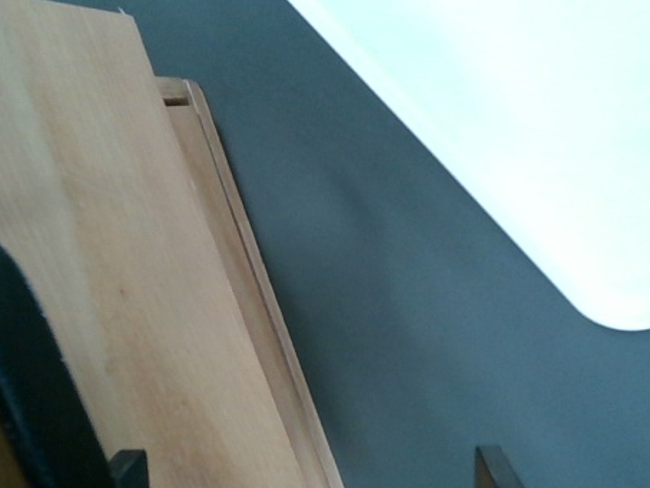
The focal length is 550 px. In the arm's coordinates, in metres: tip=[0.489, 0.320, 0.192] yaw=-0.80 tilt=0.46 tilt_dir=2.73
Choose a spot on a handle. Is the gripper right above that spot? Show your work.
Handle: at (7, 352)
Going straight down, the gripper lands at: (470, 259)
Offset right in the picture ≈ -0.020 m
Offset up in the picture ≈ 0.057 m (measured parallel to the ground, though from here the point appears below the landing spot)
Picture right, in the arm's axes = (cos(yaw), sin(yaw)) = (cos(-0.80), sin(-0.80)) = (0.697, -0.717)
Picture up, in the arm's axes = (-sin(yaw), cos(yaw)) = (0.717, 0.697)
Move = offset right · picture right + offset up · picture up = -0.020 · (0.697, -0.717) + 0.057 · (0.717, 0.697) = (0.027, 0.054) m
Target = tip + move = (0.489, 0.320) + (0.027, 0.054) = (0.516, 0.374) m
Distance to move = √(0.027² + 0.054²) = 0.060 m
Lined up (within 0.02 m)? 0.060 ≥ 0.02, so no
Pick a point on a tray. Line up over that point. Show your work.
Tray: at (564, 95)
Going straight down, the gripper lands at: (470, 259)
Offset right in the picture ≈ 0.046 m
Offset up in the picture ≈ 0.096 m
Picture right, in the arm's axes = (cos(yaw), sin(yaw)) = (cos(-0.80), sin(-0.80)) = (0.697, -0.717)
Picture up, in the arm's axes = (-sin(yaw), cos(yaw)) = (0.717, 0.697)
Move = offset right · picture right + offset up · picture up = 0.046 · (0.697, -0.717) + 0.096 · (0.717, 0.697) = (0.101, 0.034) m
Target = tip + move = (0.489, 0.320) + (0.101, 0.034) = (0.590, 0.354) m
Distance to move = √(0.101² + 0.034²) = 0.107 m
Lined up before the move (within 0.02 m)? 0.107 ≥ 0.02, so no
